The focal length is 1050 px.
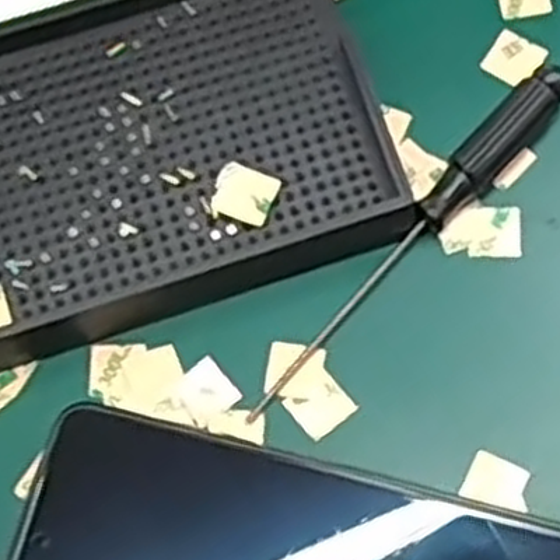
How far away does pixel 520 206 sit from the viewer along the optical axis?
305 mm

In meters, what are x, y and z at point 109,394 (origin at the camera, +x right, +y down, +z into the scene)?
(-0.047, 0.032, 0.299)

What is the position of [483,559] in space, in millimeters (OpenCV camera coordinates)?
(52, 72, 261)

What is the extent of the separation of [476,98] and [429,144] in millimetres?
21

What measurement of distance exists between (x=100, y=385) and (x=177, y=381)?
0.85 inches

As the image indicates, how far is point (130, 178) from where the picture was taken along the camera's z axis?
30.6cm

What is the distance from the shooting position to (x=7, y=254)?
303 mm

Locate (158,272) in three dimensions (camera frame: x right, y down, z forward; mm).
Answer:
(-33, -2, 297)

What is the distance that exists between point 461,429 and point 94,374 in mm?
104

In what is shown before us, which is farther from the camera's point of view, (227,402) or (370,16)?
(370,16)

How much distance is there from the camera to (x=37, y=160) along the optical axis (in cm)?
31.1

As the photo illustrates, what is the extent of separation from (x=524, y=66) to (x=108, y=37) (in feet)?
0.401

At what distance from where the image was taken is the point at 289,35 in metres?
0.316

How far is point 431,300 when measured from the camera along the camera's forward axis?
29.9 cm

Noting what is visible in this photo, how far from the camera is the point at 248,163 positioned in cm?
30.4

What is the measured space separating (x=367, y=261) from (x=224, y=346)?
48mm

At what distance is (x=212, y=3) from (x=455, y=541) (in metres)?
0.171

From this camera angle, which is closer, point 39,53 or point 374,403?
point 374,403

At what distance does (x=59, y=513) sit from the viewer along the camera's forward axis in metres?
0.278

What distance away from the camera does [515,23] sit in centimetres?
32.4
